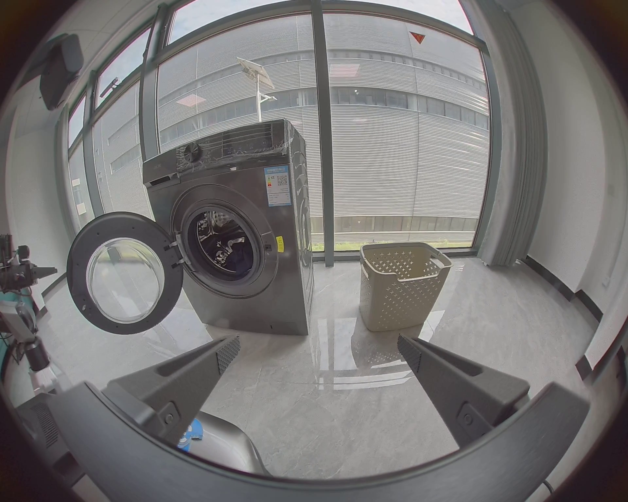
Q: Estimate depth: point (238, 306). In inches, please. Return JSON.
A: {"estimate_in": 26.6}
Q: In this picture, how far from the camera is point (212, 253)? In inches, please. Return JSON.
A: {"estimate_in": 25.5}
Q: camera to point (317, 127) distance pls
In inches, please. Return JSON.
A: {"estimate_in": 38.4}
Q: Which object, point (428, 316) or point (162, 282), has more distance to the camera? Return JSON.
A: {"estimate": "point (428, 316)"}
